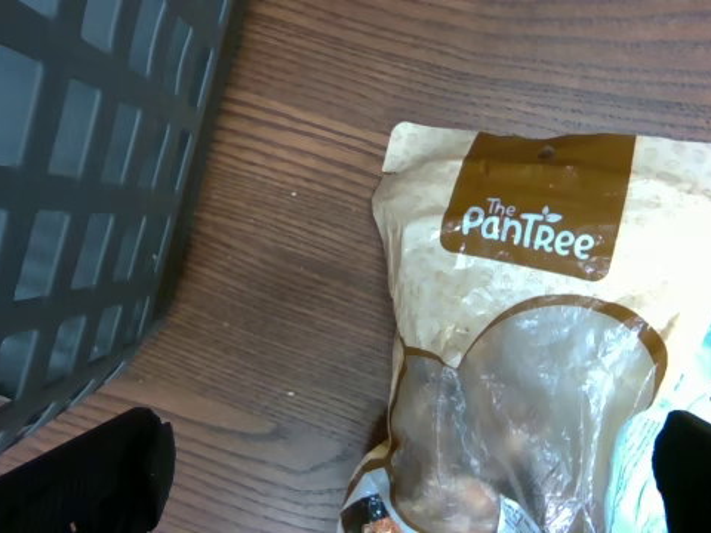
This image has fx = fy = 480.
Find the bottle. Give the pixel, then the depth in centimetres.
no bottle in this image

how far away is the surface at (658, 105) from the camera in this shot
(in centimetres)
22.1

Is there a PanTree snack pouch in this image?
yes

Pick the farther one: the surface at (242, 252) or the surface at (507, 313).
surface at (242, 252)

